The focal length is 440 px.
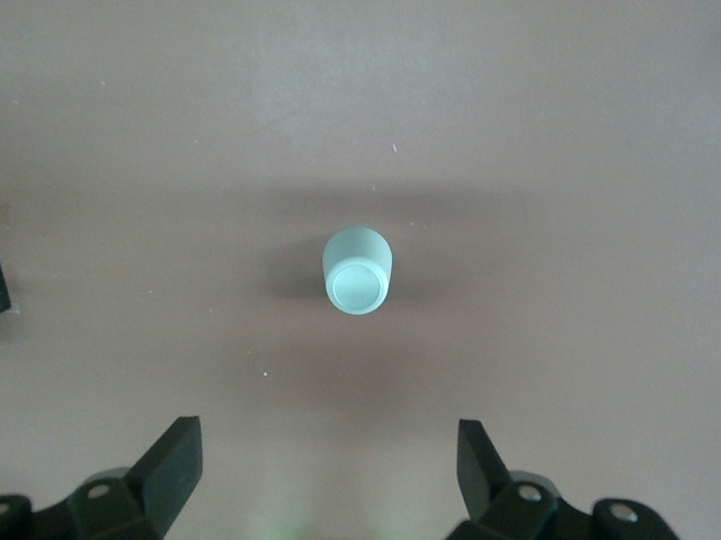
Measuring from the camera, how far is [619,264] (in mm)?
476

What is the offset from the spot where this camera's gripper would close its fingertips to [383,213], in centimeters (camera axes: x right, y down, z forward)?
(3.2, -12.1, 29.3)

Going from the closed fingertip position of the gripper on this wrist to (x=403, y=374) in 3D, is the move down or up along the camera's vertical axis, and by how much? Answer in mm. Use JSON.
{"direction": "down", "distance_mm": 62}

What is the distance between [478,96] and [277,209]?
0.750 ft

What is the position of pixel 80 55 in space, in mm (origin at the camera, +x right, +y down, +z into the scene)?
(-265, -203, 404)

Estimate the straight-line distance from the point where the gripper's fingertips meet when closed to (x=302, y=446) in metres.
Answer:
0.427

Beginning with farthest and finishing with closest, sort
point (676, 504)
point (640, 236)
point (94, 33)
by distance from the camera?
point (676, 504)
point (640, 236)
point (94, 33)

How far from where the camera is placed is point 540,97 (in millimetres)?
420

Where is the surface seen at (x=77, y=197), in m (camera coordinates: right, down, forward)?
(-0.297, -0.077, 0.448)

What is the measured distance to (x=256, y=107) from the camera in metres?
0.421

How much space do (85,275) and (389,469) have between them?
43.5 cm

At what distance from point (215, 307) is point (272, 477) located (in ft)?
0.813

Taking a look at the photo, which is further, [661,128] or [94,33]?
[661,128]

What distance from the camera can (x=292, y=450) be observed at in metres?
0.555

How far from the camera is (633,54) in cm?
40.8

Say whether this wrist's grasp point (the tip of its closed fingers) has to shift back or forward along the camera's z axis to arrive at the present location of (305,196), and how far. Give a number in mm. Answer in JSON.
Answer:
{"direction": "forward", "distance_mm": 286}

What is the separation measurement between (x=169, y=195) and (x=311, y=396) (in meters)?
0.281

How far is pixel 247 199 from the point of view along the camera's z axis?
0.450 metres

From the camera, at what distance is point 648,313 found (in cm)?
49.6

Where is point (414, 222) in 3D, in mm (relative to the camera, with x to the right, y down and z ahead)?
(53, -52, 460)

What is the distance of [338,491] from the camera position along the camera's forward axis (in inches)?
22.72

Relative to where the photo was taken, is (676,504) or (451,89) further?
(676,504)

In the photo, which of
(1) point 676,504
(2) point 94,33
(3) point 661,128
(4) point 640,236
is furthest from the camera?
(1) point 676,504

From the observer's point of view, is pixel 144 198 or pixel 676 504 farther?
pixel 676 504

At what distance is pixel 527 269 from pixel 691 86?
0.231 meters

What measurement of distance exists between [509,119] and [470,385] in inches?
11.97

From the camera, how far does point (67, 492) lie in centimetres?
57.5
